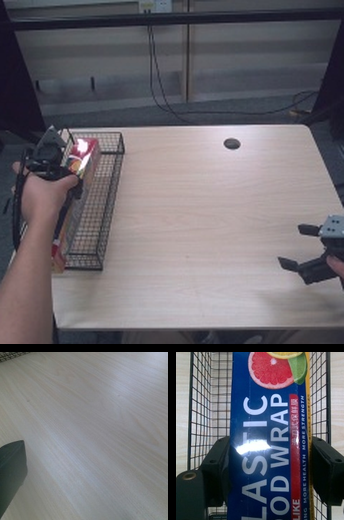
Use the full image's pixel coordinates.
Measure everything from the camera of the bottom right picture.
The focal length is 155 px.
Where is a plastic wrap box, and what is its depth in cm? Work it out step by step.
Pixel: (268, 440)
Edges: (229, 437), (311, 437)
Span in the image = 311 - 229 = 82 px
Real span ≈ 4.6 cm
Depth = focal length * real span / span in the image = 155 * 4.6 / 82 = 8.7 cm
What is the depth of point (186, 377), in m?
0.237
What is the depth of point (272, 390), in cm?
8.9
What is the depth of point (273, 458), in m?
0.084
